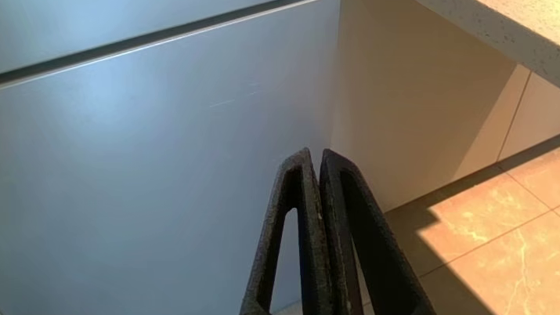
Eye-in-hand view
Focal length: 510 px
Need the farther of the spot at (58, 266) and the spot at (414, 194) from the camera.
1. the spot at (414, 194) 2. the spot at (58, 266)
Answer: 1. the spot at (414, 194)
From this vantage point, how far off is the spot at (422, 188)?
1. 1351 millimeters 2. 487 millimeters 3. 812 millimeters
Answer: 1. 1351 millimeters
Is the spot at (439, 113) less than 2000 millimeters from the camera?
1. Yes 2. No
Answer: 1. Yes
